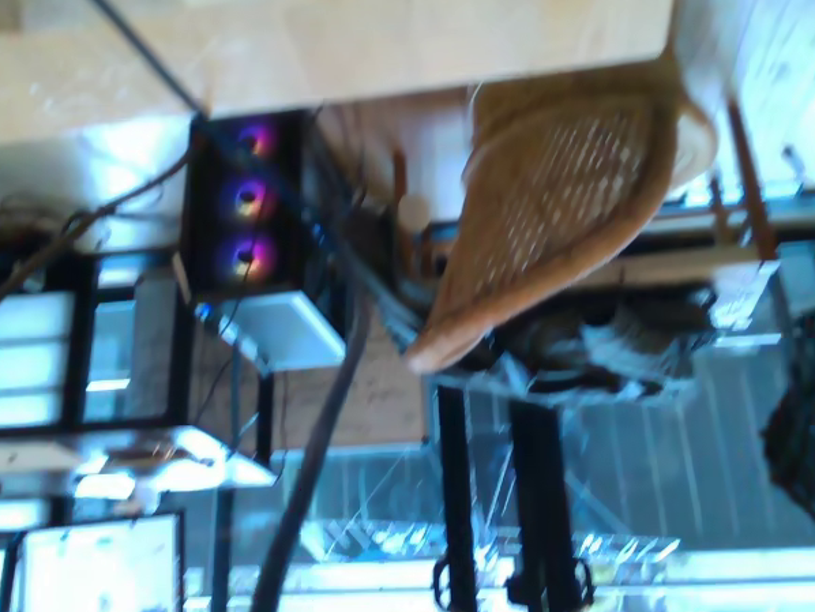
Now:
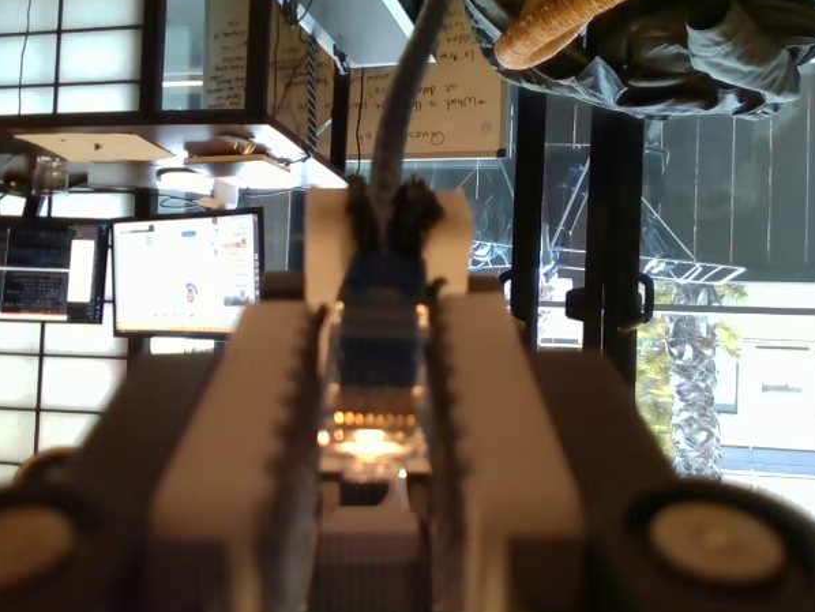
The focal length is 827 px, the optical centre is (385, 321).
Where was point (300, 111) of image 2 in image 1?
[225, 410]
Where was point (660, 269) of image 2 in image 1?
[598, 544]
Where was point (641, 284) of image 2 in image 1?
[579, 566]
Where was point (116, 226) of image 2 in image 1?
[28, 537]
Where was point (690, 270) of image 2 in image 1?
[628, 544]
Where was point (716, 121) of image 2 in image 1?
[625, 404]
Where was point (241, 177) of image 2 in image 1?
[162, 481]
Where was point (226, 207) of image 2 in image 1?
[145, 512]
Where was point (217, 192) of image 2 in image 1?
[136, 497]
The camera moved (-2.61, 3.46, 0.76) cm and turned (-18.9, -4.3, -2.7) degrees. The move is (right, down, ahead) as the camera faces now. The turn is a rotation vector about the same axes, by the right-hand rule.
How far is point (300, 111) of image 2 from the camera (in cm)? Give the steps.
Match in image 1: (225, 410)
Lens distortion: small
Corrected for the turn = (225, 410) rotated by (18.9, 4.3, 2.7) degrees = (289, 128)
Disparity in y = 128 − 111 = 17 px
Pixels from centre = 128 − 321 = -193 px
Depth = (focal length × move down − pixels from centre × move ahead) ÷ disparity = (827 × 3.46 − (-193) × 0.76) ÷ 17 = (2861.42 − (-146.68)) ÷ 17 = 3008.1 ÷ 17 = 176.9 cm
